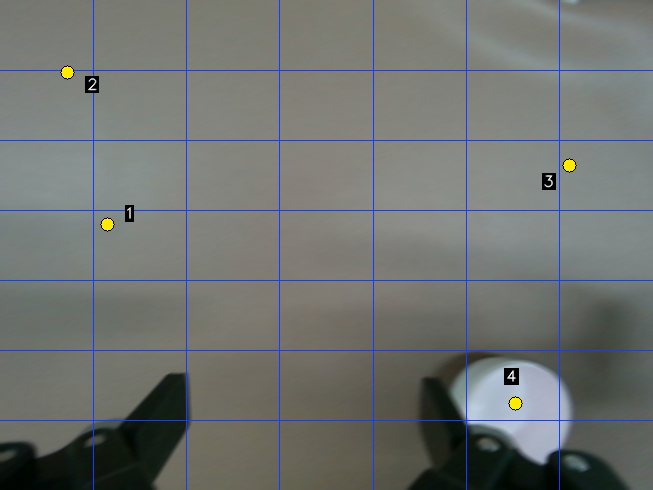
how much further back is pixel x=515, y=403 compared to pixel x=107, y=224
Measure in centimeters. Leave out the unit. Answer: 5.6
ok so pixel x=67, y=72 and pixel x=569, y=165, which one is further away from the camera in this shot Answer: pixel x=569, y=165
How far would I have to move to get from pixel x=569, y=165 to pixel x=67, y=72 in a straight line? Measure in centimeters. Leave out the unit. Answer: 51.8
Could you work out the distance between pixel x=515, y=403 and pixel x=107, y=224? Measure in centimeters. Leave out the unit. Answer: 45.6
